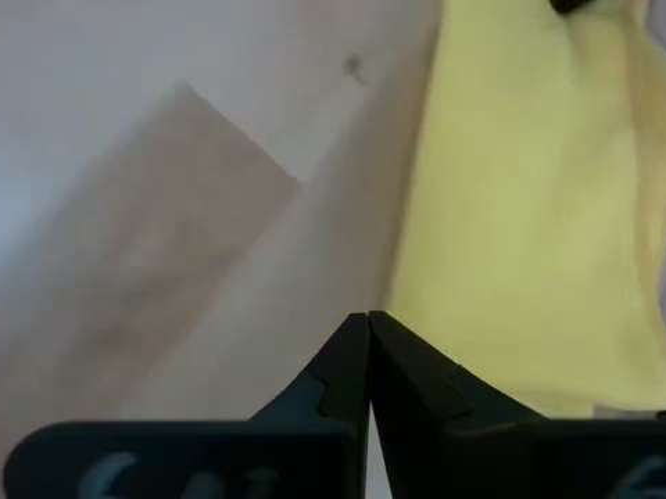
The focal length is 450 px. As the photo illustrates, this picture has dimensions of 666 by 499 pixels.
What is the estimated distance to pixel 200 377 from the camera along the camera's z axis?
119 mm

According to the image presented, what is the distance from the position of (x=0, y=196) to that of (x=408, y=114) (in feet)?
0.415

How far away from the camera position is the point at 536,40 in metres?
0.173

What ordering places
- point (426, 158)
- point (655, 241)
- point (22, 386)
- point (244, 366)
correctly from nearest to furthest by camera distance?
1. point (22, 386)
2. point (244, 366)
3. point (426, 158)
4. point (655, 241)

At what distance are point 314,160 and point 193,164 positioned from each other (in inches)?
1.48

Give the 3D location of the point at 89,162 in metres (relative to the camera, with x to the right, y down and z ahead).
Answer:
(-0.064, -0.023, 0.115)

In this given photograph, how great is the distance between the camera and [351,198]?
0.482 ft

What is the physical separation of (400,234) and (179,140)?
0.072m

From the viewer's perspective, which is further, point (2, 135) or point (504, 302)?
point (504, 302)

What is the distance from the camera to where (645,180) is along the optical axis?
0.610 ft

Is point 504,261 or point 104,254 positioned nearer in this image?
point 104,254

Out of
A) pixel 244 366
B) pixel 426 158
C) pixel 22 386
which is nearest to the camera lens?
pixel 22 386

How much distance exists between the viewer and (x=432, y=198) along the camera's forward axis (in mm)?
142

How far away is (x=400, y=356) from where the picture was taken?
0.260 ft

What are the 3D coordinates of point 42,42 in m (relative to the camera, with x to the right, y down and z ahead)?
(-0.076, -0.054, 0.115)

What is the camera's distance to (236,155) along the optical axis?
0.133m

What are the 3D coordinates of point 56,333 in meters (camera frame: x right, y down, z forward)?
(-0.067, 0.020, 0.107)

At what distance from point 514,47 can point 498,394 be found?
0.147m

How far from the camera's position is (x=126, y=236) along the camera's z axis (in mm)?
117

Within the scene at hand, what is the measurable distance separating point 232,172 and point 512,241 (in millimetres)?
94

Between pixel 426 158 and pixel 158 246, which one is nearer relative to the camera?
pixel 158 246

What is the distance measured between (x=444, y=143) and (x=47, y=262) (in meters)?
0.120

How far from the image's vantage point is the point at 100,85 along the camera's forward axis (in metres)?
0.119
